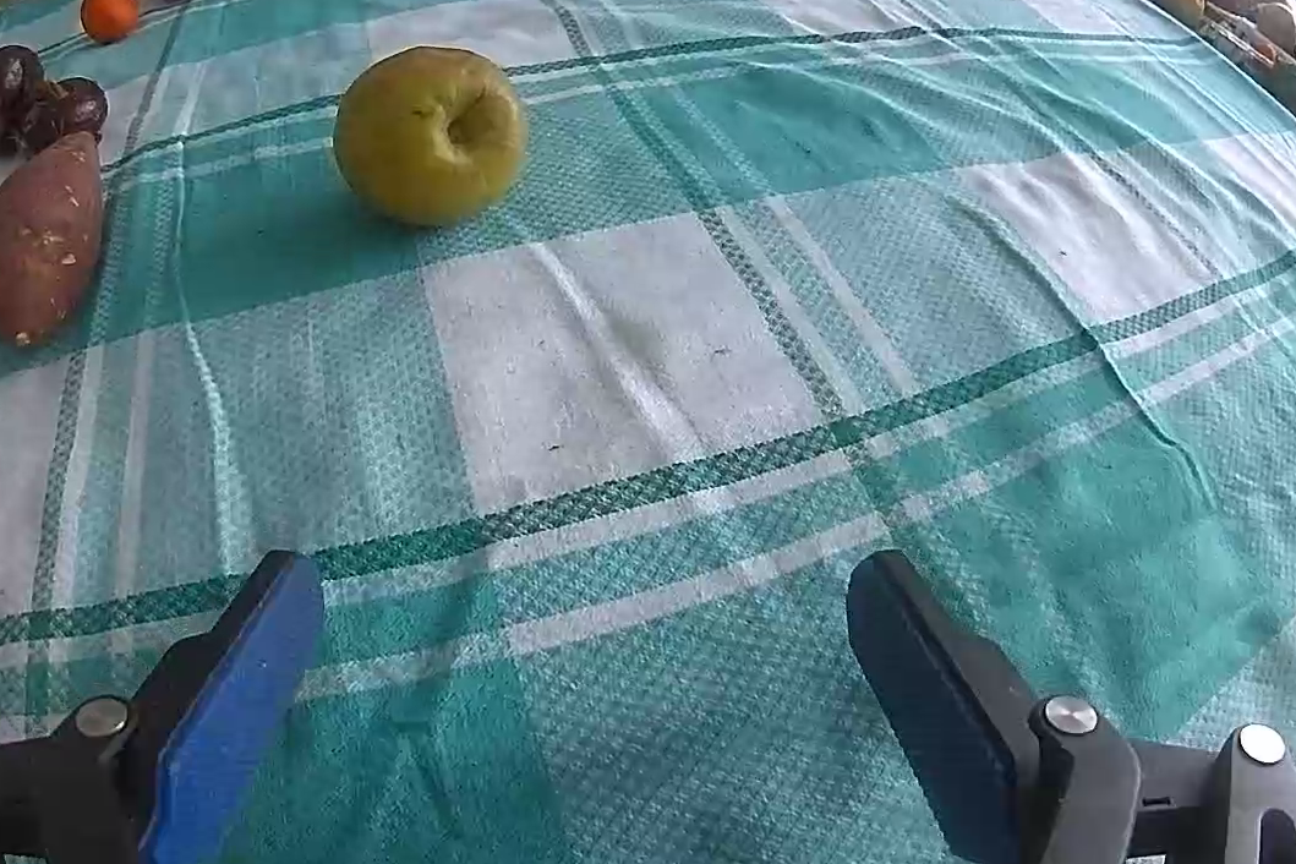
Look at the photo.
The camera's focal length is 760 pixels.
Query: Can you tell whether the yellow fruit near (x=430, y=141) is broader than 83mm? Answer yes or no.
Result: No
Query: Find the depth of the yellow fruit near (x=430, y=141). Measure in millimetres.
Result: 172mm
Query: What's the z-distance of the sweet potato from the camera (millimetres)?
Result: 158mm
